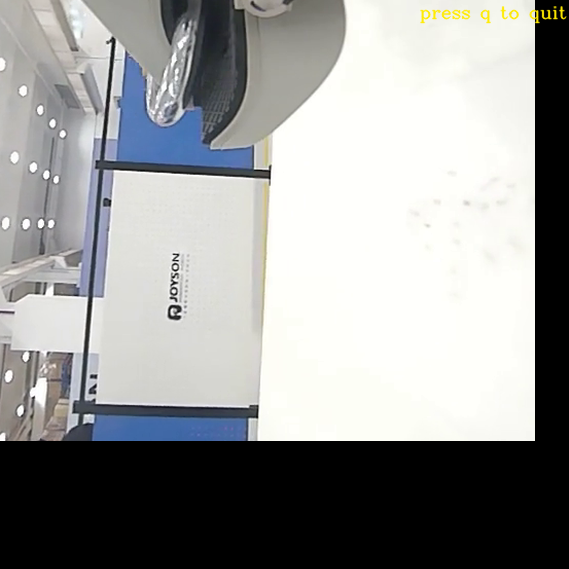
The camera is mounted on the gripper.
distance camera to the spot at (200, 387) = 312 cm.
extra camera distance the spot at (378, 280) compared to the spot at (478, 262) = 12 cm.
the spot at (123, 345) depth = 300 cm.
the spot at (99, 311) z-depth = 307 cm.
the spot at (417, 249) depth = 36 cm.
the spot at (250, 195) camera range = 326 cm.
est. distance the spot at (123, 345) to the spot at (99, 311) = 25 cm.
